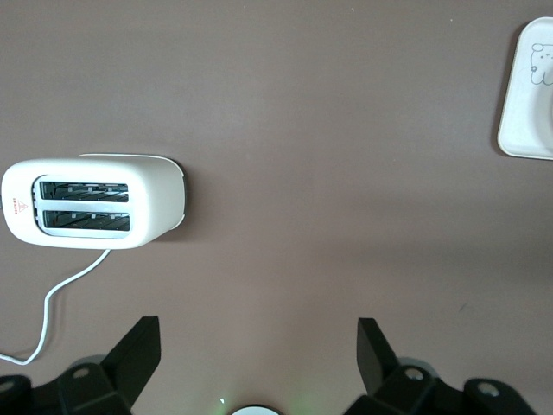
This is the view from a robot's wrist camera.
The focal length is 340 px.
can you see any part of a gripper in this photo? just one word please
yes
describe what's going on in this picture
a white two-slot toaster with a cord sits on the left side of a plain surface, and part of a white tray with a little animal drawing shows at the right edge. two black gripper fingers poke in from the bottom, with the edge of something white and rounded between them.
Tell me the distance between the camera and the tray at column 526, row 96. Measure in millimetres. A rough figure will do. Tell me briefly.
Roughly 562 mm.
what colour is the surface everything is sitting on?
greyish brown
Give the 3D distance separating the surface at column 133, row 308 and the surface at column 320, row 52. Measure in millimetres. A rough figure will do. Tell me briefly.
Somewhere around 600 mm.
